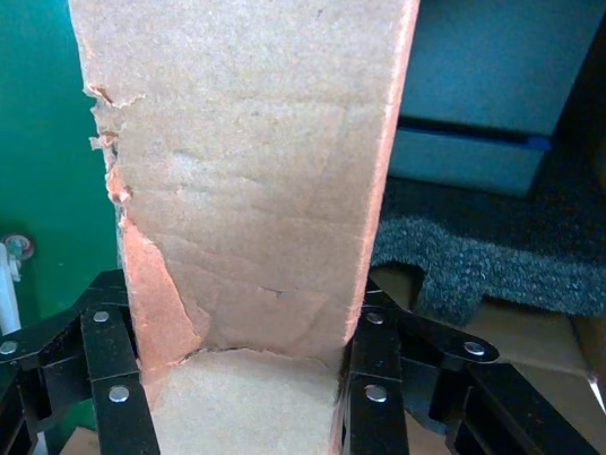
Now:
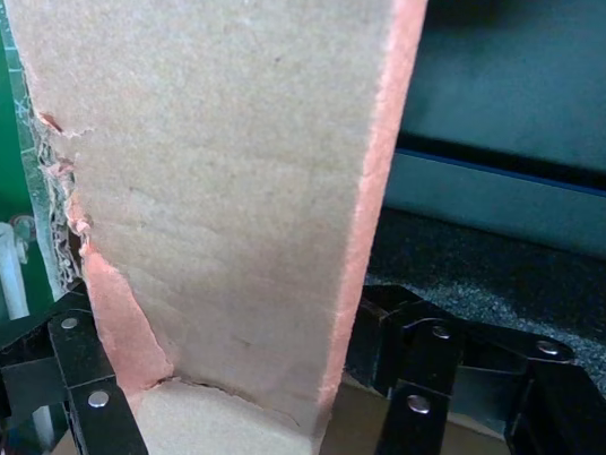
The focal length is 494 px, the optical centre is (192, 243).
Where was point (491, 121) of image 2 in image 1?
[423, 96]
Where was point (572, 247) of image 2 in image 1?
[492, 189]
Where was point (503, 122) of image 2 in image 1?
[433, 97]
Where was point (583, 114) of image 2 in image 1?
[491, 87]
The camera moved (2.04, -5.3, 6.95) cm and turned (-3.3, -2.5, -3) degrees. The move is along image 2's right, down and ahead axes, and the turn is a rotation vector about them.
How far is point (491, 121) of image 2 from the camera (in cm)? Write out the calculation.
In image 1: (423, 96)
Lens distortion: small
Corrected for the turn = (423, 96) rotated by (3.3, 2.5, 3) degrees = (463, 74)
Disparity in y = 74 - 121 = -47 px
Pixels from centre = 74 - 243 = -169 px
Depth = (focal length * move down - pixels from centre * move ahead) / disparity = (494 * (-5.3) - (-169) * 6.95) / (-47) = (-2618.2 - (-1174.55)) / (-47) = -1443.65 / (-47) = 30.7 cm
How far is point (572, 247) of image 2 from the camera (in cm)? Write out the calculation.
In image 1: (492, 189)
Lens distortion: small
Corrected for the turn = (492, 189) rotated by (3.3, 2.5, 3) degrees = (528, 175)
Disparity in y = 175 - 247 = -72 px
Pixels from centre = 175 - 243 = -68 px
Depth = (focal length * move down - pixels from centre * move ahead) / disparity = (494 * (-5.3) - (-68) * 6.95) / (-72) = (-2618.2 - (-472.6)) / (-72) = -2145.6 / (-72) = 29.8 cm
